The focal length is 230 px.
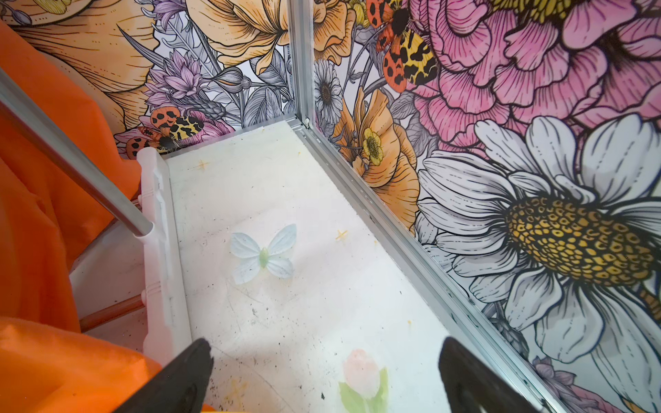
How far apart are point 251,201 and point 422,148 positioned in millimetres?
286

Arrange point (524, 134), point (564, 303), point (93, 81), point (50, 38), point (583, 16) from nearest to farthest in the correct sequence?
point (583, 16) < point (524, 134) < point (564, 303) < point (50, 38) < point (93, 81)

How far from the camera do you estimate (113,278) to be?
32.7 cm

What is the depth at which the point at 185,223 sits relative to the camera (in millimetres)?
377

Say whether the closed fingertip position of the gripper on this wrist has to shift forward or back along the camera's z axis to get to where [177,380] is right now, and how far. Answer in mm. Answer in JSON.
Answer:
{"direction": "back", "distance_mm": 23}

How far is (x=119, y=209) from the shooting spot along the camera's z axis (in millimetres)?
264

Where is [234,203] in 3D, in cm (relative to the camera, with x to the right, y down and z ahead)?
(-15.5, -1.9, 40.0)

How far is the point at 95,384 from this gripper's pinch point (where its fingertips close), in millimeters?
200

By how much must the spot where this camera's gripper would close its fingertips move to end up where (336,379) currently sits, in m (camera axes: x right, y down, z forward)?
(0.014, 0.123, 0.169)

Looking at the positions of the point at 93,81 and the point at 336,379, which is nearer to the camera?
the point at 336,379

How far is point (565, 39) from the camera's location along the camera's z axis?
0.579 ft

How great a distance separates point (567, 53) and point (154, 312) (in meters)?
0.44

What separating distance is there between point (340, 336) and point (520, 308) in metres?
0.23

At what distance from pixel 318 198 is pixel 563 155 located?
11.85 inches

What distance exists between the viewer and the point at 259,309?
0.30 m

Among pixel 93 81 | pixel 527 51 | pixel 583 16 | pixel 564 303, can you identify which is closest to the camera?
pixel 583 16

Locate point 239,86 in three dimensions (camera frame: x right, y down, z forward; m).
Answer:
(-0.178, -0.252, 0.483)

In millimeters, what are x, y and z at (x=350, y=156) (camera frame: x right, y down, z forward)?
(57, -121, 509)

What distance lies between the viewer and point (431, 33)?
260 millimetres

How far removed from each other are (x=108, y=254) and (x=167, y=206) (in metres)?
0.10

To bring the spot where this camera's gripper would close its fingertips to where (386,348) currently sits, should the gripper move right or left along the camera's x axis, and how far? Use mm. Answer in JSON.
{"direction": "right", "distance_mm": 75}

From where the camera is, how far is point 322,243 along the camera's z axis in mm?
360

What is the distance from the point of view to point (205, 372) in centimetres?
8.8

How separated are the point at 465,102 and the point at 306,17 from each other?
0.35 metres

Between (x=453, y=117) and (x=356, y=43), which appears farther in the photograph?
(x=356, y=43)

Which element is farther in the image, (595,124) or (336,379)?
(336,379)

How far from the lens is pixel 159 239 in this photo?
31.2 centimetres
